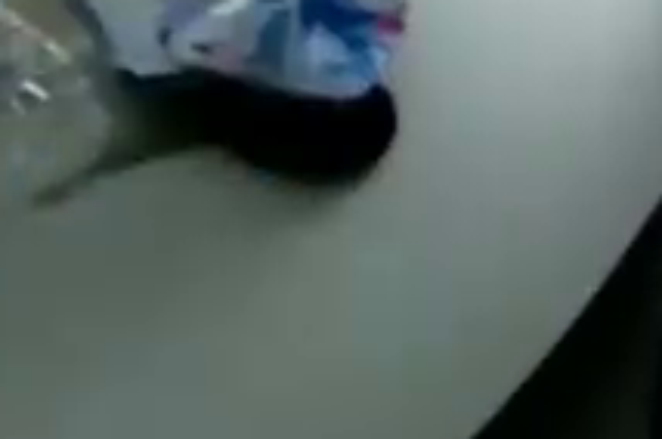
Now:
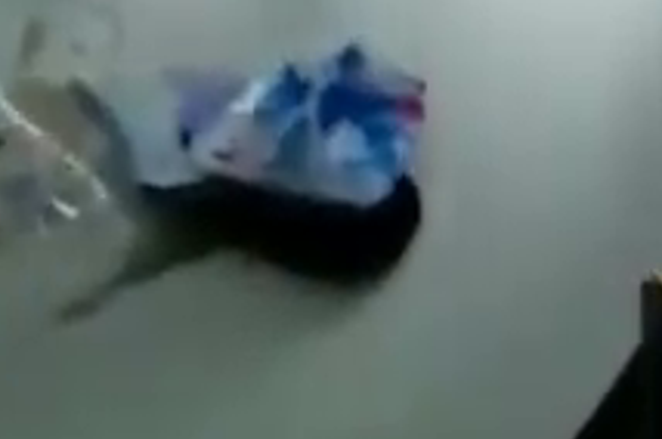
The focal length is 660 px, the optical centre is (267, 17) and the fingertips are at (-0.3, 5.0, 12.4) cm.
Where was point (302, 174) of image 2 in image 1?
[280, 70]
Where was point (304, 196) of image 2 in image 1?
[282, 90]
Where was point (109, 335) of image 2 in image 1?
[86, 221]
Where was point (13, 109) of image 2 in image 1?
out of view
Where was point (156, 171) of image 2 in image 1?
[135, 61]
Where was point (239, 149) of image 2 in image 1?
[219, 42]
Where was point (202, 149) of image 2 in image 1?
[182, 43]
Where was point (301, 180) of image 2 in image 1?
[280, 76]
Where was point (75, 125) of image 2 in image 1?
[60, 21]
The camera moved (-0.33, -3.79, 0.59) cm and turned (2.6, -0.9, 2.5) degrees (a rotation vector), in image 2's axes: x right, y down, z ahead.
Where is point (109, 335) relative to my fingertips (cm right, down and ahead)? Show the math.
Same point in image 1: (86, 221)
Lens distortion: too large to triangulate
Depth by eye: about 28.1 cm
Right of the camera: about -7.5 cm
Down from the camera: about 15.1 cm
From the fingertips = (right, down, depth) - fingertips = (-7.5, 15.1, 28.1) - (-0.3, 5.0, 12.4) = (-7.2, 10.1, 15.7) cm
Would closing now pinch that exact spot? no
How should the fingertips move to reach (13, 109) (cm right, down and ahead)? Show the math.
Same point in image 1: out of view, so can't triangulate
Depth by eye: about 35.1 cm
Right of the camera: about -14.4 cm
Down from the camera: about 5.2 cm
From the fingertips = (right, down, depth) - fingertips = (-14.4, 5.2, 35.1) - (-0.3, 5.0, 12.4) = (-14.1, 0.2, 22.7) cm
Would closing now pinch that exact spot? no
